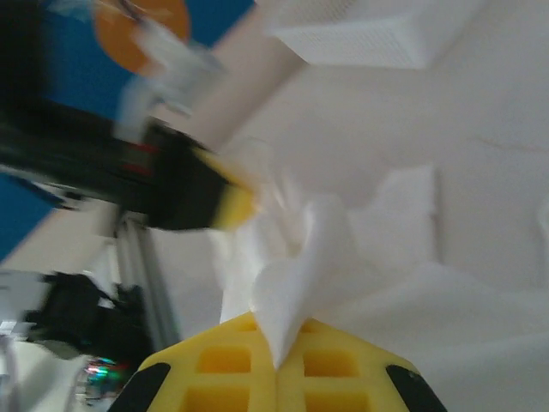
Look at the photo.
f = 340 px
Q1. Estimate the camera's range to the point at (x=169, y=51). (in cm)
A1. 20.0 cm

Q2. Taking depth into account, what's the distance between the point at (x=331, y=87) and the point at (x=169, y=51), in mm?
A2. 413 mm

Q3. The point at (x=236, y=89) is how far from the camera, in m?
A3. 0.690 m

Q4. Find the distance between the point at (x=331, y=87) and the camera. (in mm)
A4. 565 mm

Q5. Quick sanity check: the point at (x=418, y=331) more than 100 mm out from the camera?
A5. yes

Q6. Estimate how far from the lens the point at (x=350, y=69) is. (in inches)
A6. 22.1 in

